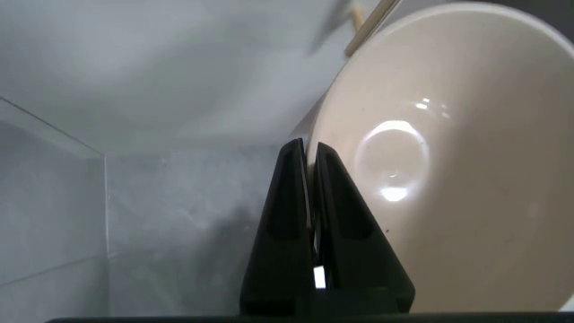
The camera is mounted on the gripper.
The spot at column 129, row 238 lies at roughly 27.2 inches from the camera.
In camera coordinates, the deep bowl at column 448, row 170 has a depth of 6.9 inches.
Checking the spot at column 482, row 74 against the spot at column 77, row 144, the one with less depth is the spot at column 482, row 74.
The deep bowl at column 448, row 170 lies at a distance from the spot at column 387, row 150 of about 1.6 inches.
